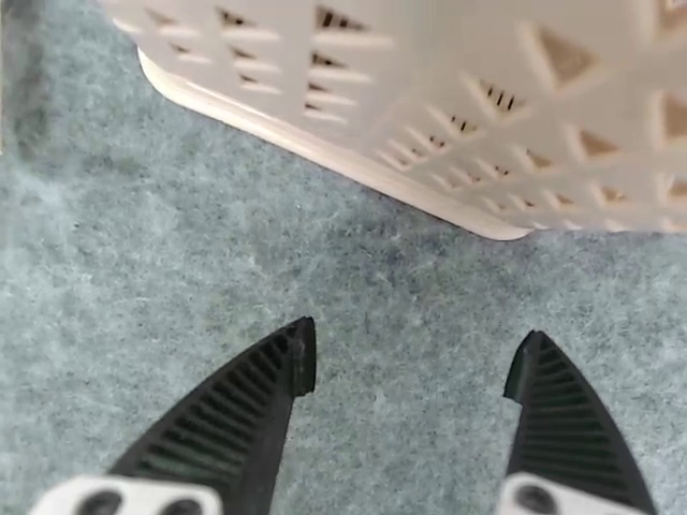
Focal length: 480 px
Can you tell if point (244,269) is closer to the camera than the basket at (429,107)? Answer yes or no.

No

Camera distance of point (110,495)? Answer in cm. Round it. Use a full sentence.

Point (110,495) appears at a camera distance of 7 centimeters.

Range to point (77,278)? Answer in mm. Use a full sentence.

The distance from the camera to point (77,278) is 151 millimeters.

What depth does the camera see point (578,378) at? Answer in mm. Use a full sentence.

Seen from the camera, point (578,378) lies at a depth of 106 millimeters.

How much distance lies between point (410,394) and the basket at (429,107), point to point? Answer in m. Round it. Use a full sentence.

Point (410,394) and the basket at (429,107) are 0.11 meters apart.

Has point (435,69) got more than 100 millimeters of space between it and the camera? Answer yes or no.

No

